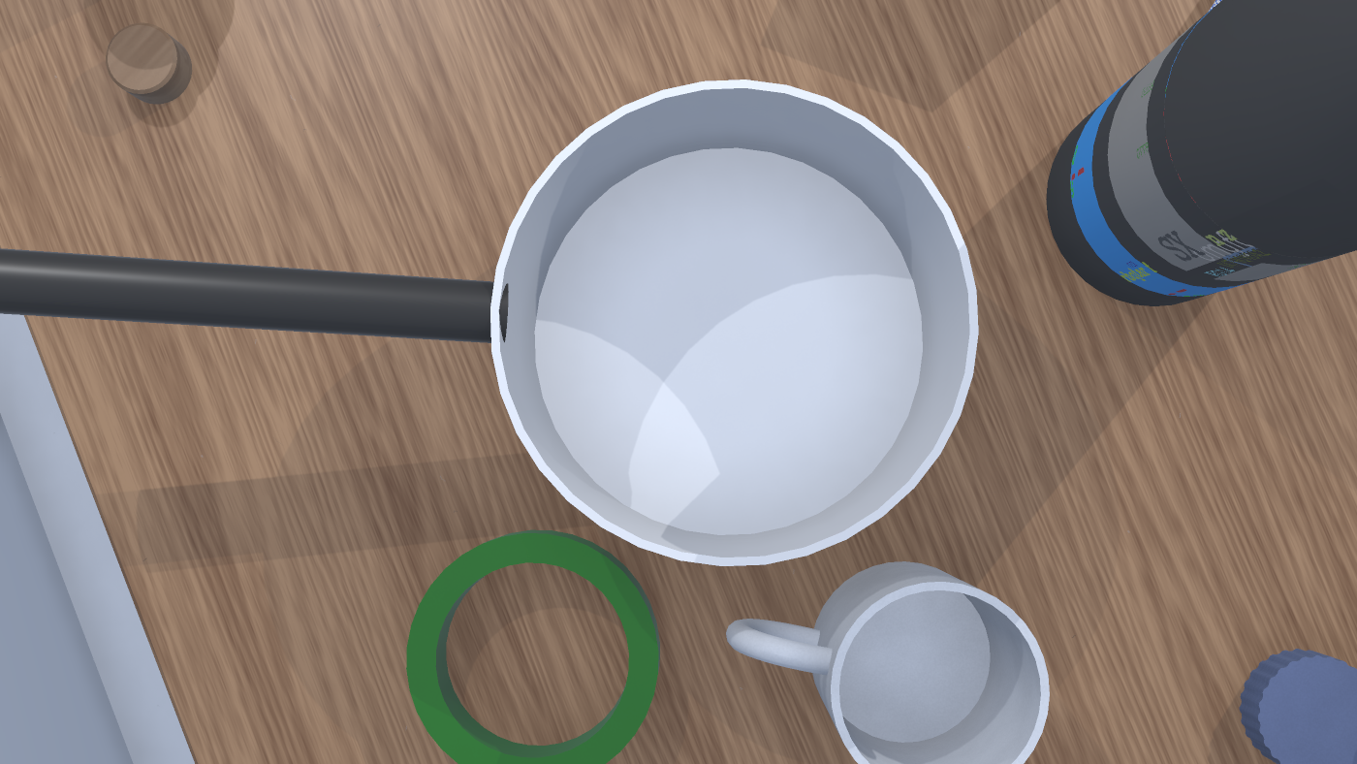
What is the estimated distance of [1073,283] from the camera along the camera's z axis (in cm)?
61.1

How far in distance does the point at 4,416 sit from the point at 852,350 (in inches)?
39.13

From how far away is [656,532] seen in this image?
555 millimetres

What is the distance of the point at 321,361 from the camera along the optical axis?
0.614 metres

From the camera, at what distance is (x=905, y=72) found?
0.616 metres

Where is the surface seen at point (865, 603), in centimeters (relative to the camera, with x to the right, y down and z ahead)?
(6.6, 7.9, 52.7)

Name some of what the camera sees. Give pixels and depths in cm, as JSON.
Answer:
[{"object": "pot", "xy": [663, 319], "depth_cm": 60.9}]

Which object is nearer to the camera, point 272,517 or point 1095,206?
point 1095,206

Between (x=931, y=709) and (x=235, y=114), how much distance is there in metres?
0.377

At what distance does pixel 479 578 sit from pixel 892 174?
0.223m

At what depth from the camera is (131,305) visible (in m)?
0.500

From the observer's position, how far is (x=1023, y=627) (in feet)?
1.684

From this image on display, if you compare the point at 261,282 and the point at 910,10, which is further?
the point at 910,10

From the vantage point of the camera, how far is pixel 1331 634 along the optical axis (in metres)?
0.603

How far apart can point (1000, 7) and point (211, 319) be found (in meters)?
0.340

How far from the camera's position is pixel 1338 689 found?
58.3cm

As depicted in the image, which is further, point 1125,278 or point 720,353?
point 720,353

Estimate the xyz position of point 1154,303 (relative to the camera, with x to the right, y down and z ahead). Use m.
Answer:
(0.193, -0.032, 0.602)
